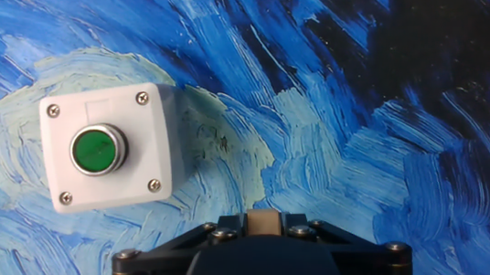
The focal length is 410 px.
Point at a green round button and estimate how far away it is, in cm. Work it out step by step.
Position in the image: (93, 148)
Edges: (79, 136), (109, 165)
Span in pixels = sqrt((109 - 79)**2 + (165 - 136)**2) = 42 px
Actual span ~ 2.2 cm
Distance from the camera = focal length * actual span / span in pixels = 410 * 2.2 / 42 = 21.5 cm
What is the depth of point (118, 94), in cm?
23.5
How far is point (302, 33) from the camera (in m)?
0.30
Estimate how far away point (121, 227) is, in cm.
30.5
